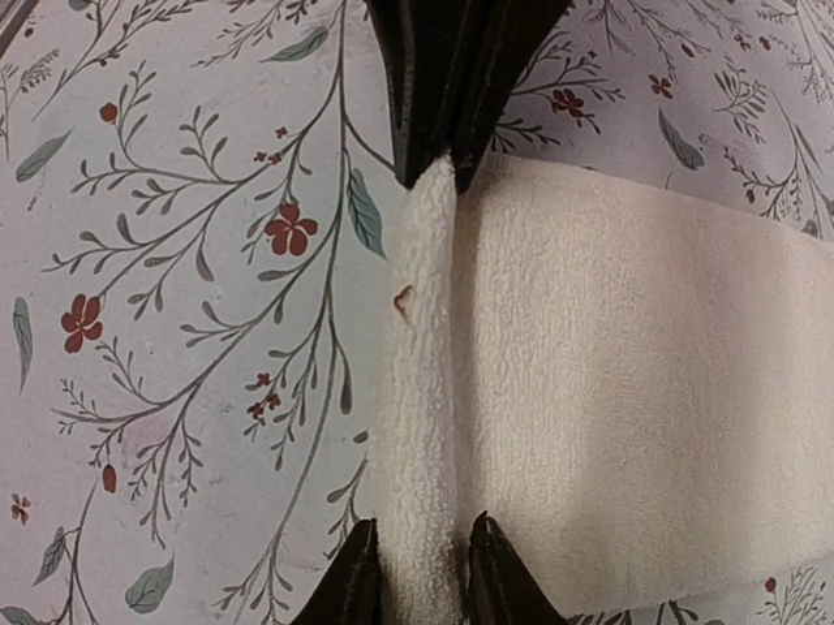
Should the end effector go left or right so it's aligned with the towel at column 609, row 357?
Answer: I'm going with right.
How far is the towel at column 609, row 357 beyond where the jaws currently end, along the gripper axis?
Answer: Estimated 3.7cm.
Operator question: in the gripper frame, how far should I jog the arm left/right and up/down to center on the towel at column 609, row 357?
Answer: Move the gripper 5.2cm right and 2.6cm up.
